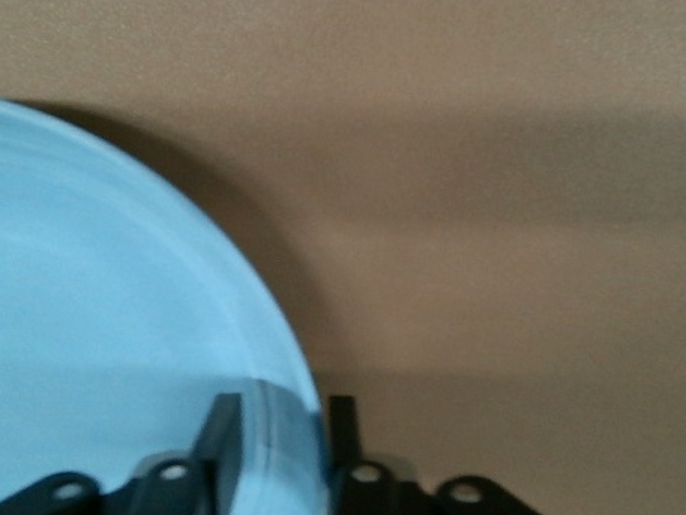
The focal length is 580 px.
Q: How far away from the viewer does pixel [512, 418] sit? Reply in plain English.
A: It's about 17.3 cm away.
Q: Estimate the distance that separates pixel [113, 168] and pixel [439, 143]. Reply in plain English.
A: They're about 8.1 cm apart.
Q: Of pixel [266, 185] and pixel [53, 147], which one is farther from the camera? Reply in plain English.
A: That would be pixel [266, 185].
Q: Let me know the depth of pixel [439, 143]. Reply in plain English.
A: The depth is 15.1 cm.
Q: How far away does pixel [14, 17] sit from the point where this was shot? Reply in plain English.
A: It's roughly 14.3 cm from the lens.
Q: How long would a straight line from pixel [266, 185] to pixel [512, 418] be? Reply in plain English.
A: ~9.7 cm
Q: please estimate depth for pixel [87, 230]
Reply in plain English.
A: The camera is 14.5 cm from pixel [87, 230].
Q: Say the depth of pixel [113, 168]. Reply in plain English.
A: Roughly 13.3 cm from the viewpoint.
